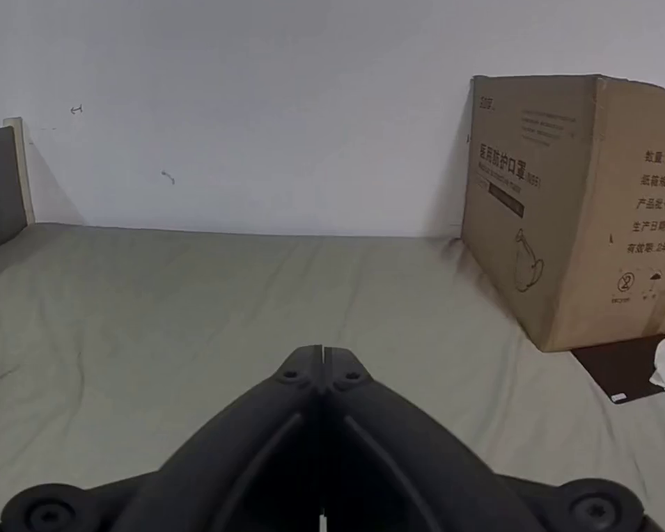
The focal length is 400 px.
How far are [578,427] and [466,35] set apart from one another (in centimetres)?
101.4

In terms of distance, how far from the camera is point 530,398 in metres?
0.563

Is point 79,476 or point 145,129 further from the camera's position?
point 145,129

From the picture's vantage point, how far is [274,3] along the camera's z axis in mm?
924

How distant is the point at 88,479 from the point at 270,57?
1055mm

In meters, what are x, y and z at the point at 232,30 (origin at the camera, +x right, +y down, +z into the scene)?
(-0.284, -0.654, 0.956)

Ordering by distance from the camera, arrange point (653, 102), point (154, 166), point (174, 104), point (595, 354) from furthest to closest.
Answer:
point (154, 166)
point (174, 104)
point (595, 354)
point (653, 102)

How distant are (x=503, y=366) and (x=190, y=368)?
1.708ft

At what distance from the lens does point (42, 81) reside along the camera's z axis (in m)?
0.987

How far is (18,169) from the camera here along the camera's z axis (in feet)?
3.487

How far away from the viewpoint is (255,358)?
0.657m

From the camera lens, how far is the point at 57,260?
0.921 metres

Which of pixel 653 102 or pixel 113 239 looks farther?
pixel 113 239

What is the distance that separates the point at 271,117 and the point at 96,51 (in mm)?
616

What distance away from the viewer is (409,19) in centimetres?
94.6

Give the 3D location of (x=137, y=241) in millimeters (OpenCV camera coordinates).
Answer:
(-572, -53, 1078)

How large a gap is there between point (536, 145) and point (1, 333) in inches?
44.13

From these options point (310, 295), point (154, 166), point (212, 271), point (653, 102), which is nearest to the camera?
point (653, 102)

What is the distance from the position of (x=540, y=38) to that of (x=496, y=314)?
0.840m

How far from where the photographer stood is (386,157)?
1123 millimetres

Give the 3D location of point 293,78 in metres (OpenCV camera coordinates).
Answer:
(-0.109, -0.523, 1.021)

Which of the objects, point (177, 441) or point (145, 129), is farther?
point (145, 129)

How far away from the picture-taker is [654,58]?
3.139ft
